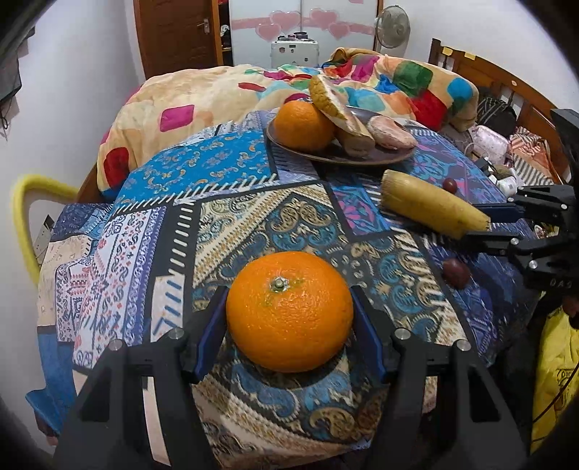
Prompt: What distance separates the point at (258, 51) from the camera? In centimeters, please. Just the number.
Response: 142.6

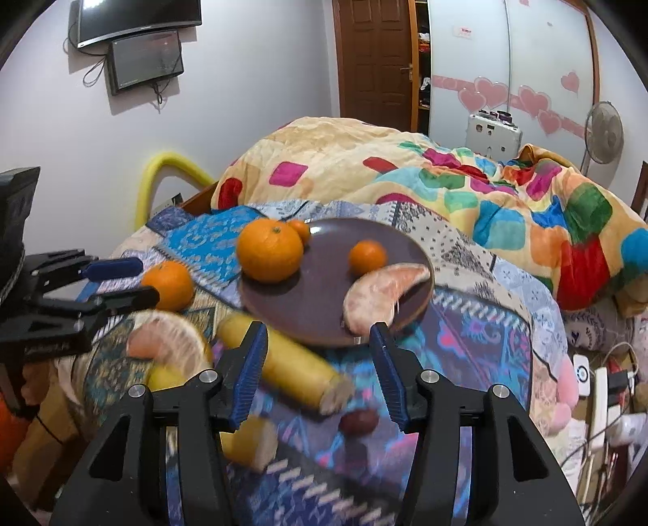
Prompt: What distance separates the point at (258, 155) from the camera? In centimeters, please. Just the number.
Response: 68.7

